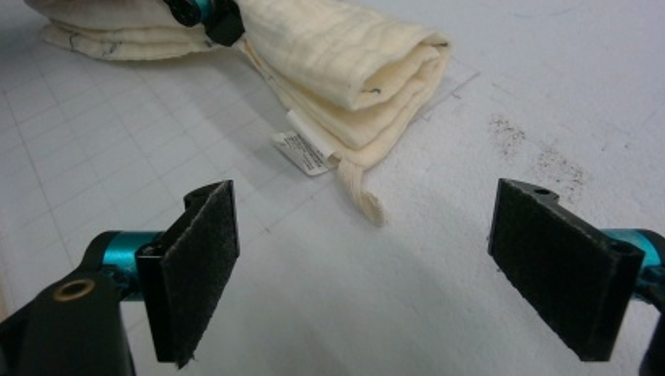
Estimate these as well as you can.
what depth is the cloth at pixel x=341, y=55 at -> Somewhere near 14.1 cm.
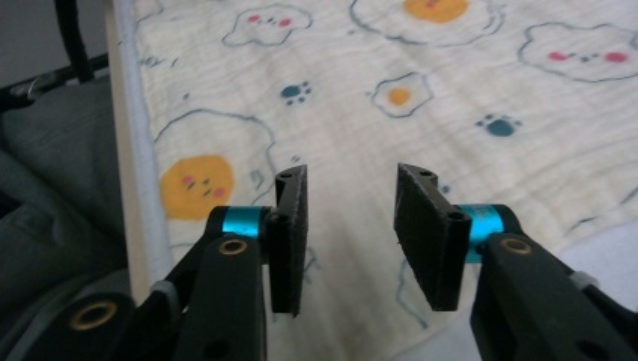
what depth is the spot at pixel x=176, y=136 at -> Somewhere near 17.2 cm.
